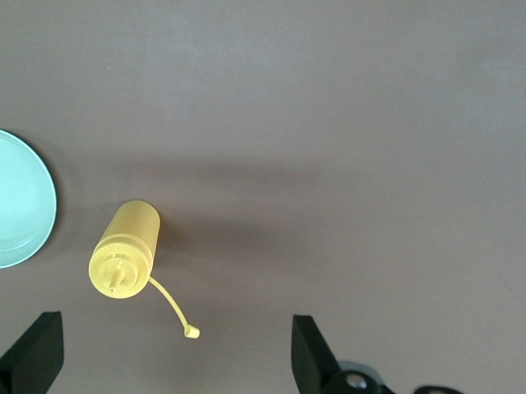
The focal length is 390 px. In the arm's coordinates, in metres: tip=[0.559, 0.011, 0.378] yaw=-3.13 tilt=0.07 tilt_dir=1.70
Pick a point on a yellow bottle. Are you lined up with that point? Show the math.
Yellow bottle: at (120, 265)
Going straight down, the gripper lands at: (194, 174)
Gap right in the picture ≈ -0.071 m
Gap up in the picture ≈ -0.060 m
Picture right, in the arm's axes = (cos(yaw), sin(yaw)) = (cos(-3.13), sin(-3.13)) = (-1.000, -0.012)
Picture up, in the arm's axes = (-sin(yaw), cos(yaw)) = (0.012, -1.000)
Move = gap right × picture right + gap up × picture up = -0.071 × (-1.000, -0.012) + (-0.060) × (0.012, -1.000) = (0.070, 0.061) m
New position = tip + move = (0.559, 0.011) + (0.070, 0.061) = (0.629, 0.072) m
Length of the move = √(0.070² + 0.061²) = 0.093 m
Lined up (within 0.02 m)? 0.093 ≥ 0.02, so no
